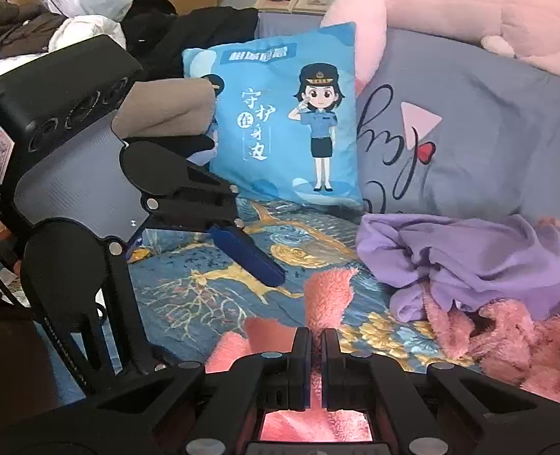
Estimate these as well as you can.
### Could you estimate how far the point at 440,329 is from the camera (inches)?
That's 17.3 in.

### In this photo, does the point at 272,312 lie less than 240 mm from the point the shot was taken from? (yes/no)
no

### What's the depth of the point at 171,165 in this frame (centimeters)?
The point at 171,165 sits about 23.7 cm away.

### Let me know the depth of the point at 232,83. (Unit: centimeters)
The point at 232,83 sits about 77.9 cm away.

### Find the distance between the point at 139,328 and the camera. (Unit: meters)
That's 0.164 m.

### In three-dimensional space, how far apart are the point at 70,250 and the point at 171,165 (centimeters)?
About 9.5 cm, straight-line.

